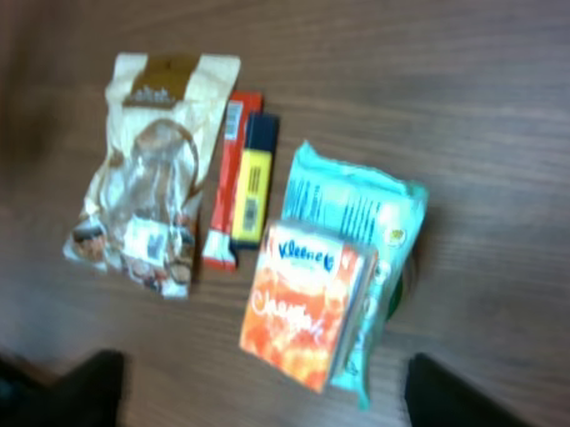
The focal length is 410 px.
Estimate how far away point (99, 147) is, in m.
0.45
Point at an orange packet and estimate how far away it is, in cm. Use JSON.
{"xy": [315, 269], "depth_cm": 19.1}
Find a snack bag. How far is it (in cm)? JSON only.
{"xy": [133, 237], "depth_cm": 38.1}
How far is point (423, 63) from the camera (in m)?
0.29
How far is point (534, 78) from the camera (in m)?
0.26
